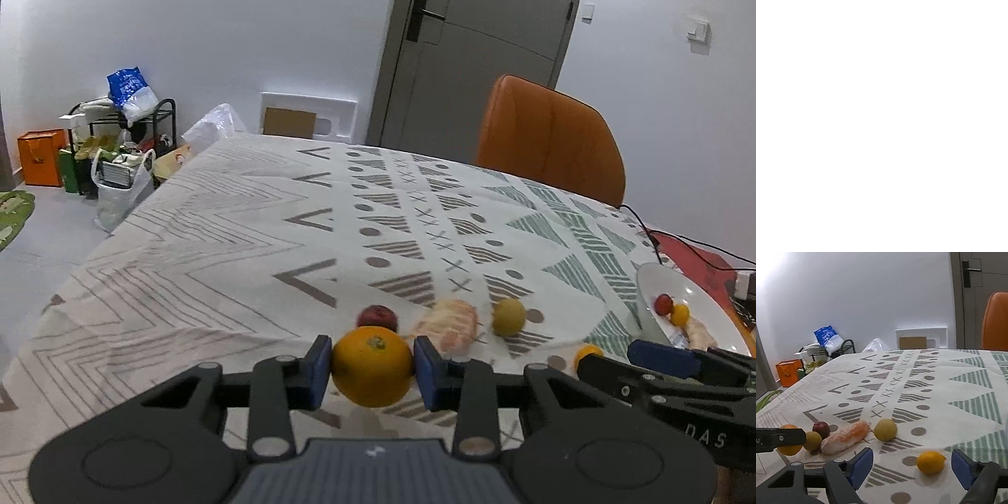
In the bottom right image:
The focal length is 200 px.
Please work out how wide the small orange fruit at pixel (930, 462) is. Use inches. 1.0
Give me the depth of the brownish round fruit at pixel (812, 440). Use inches. 8.7
